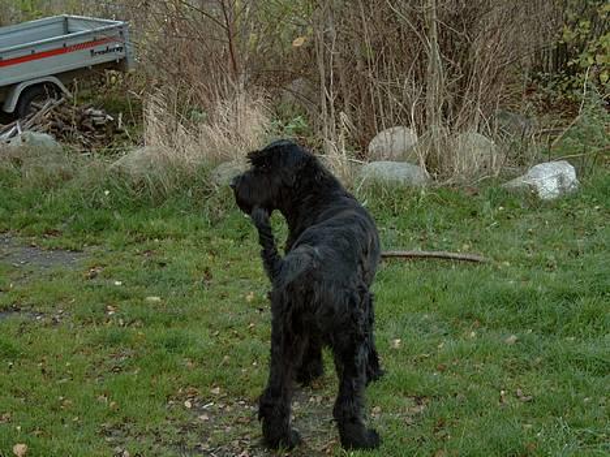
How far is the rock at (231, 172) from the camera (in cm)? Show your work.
Edges: (216, 184), (244, 160)
Physical size ≈ 40.1 cm
Apparent size = √((244 - 216)² + (184 - 160)²) = 37 px
Focal length ≈ 820 px
Depth = focal length · physical size / apparent size = 820 · 40.1 / 37 = 888.7 cm
